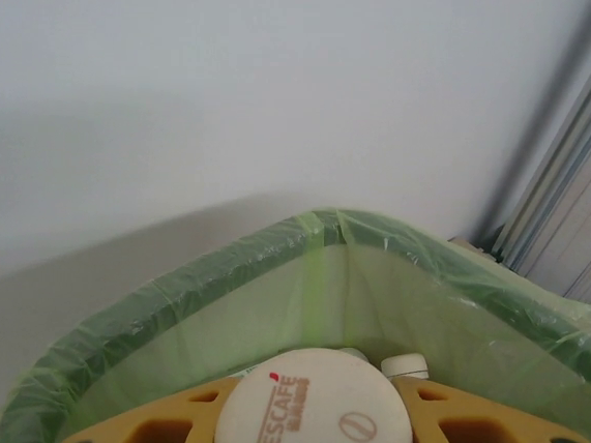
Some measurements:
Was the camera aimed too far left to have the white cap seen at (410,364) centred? Yes
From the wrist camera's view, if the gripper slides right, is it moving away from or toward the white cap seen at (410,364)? Toward
